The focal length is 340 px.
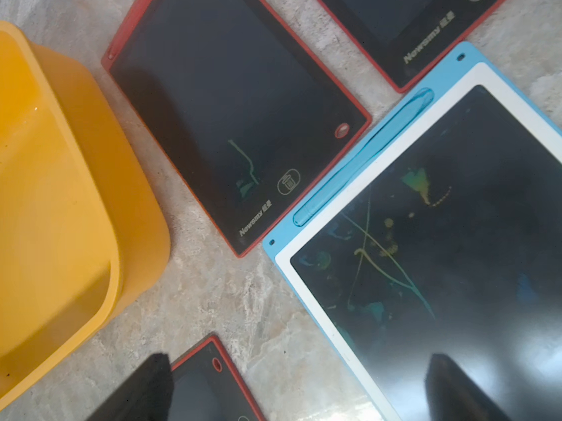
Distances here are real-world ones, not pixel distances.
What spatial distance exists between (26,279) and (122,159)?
22.6cm

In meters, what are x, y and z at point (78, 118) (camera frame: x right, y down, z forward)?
(-0.149, -0.064, 0.256)

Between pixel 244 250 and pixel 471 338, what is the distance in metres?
0.166

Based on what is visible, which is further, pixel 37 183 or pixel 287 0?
pixel 37 183

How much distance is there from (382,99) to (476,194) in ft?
0.266

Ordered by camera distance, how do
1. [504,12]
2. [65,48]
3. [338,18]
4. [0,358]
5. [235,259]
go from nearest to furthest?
[504,12], [338,18], [235,259], [65,48], [0,358]

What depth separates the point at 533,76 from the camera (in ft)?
0.594

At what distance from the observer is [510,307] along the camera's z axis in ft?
0.643

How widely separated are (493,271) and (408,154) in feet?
0.271

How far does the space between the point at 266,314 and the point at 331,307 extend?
0.181 feet

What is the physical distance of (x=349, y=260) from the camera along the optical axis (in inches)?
9.30

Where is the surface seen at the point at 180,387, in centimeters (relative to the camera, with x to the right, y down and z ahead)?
(-8.6, 14.1, 31.3)

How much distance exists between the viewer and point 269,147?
254mm

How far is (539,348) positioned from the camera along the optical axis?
19.2 centimetres

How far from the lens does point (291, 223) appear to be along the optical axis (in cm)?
25.1

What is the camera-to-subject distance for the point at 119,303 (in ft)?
0.832

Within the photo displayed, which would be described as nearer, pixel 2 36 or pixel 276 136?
pixel 276 136

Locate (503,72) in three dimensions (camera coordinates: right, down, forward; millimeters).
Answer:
(133, -77, 187)

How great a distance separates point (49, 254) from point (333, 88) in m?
0.340

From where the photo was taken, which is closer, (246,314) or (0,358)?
(246,314)

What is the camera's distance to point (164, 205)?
306 mm

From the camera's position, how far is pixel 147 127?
0.302 metres

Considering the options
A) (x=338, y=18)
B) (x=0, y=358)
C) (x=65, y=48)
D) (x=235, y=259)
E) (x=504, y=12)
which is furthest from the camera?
(x=0, y=358)
